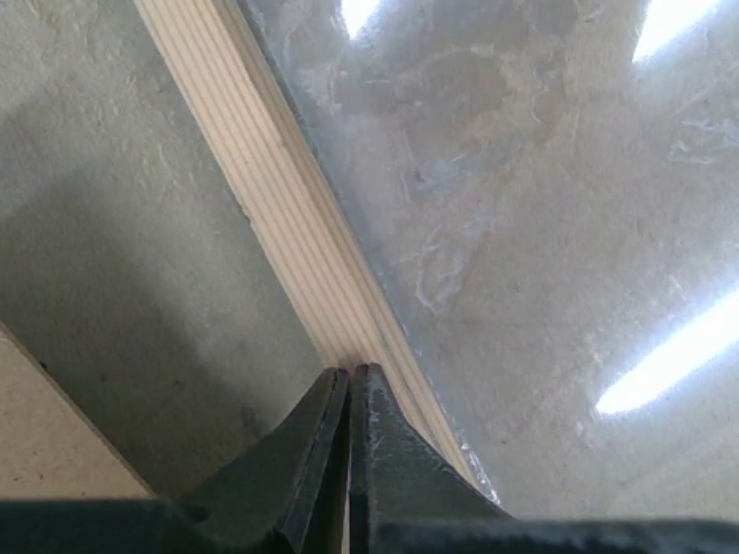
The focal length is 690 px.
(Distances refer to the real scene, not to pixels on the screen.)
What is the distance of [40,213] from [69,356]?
34mm

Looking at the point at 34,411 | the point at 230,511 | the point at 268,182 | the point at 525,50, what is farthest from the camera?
the point at 525,50

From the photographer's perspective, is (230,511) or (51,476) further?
(51,476)

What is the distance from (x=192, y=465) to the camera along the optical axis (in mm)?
171

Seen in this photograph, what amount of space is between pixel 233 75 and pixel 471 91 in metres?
0.06

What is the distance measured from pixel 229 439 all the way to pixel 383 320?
5.1 cm

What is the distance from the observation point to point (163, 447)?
0.17 metres

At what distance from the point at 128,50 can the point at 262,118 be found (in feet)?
0.14

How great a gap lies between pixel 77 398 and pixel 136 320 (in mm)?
24

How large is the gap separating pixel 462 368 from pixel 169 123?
9.2 cm

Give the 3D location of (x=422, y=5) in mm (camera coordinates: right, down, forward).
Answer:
(13, -65, 162)

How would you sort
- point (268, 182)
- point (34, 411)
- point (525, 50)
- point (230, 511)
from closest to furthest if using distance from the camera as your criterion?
1. point (230, 511)
2. point (34, 411)
3. point (268, 182)
4. point (525, 50)

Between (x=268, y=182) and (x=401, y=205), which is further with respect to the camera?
(x=401, y=205)

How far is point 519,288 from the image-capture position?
17.3cm

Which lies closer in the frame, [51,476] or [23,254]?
[51,476]

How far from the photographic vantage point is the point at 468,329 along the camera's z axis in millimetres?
173

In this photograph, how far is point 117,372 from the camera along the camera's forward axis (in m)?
0.17

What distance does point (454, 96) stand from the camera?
16.5cm

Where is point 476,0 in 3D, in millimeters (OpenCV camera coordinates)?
(26, -67, 163)

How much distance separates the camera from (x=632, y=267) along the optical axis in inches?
6.91

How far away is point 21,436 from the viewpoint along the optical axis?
0.12 m

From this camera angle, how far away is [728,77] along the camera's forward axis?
0.17 meters

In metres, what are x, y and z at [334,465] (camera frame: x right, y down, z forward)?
(-0.005, 0.025, 0.091)
